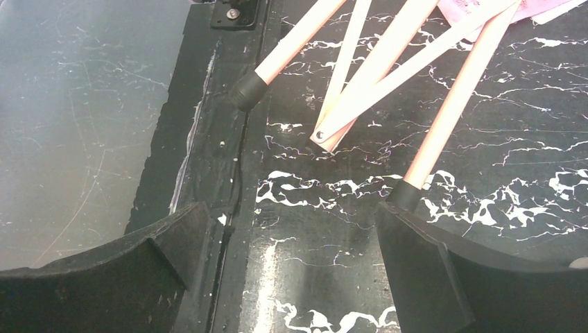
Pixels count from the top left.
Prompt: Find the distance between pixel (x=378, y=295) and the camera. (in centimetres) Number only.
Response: 28.9

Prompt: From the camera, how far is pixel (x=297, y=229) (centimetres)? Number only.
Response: 32.3

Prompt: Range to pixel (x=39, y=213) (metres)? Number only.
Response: 0.369

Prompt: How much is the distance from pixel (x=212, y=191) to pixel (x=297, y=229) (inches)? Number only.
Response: 4.4

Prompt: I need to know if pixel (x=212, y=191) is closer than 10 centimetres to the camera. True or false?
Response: false

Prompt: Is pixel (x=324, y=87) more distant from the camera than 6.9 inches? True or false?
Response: true

